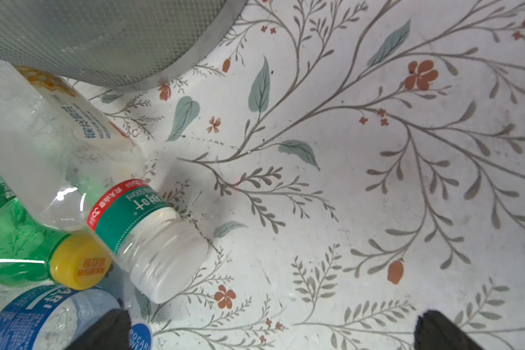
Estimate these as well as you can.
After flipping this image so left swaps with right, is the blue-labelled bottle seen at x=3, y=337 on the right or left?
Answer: Right.
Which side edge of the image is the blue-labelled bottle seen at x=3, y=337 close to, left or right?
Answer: Left.
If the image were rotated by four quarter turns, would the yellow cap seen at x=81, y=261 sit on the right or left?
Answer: Left.
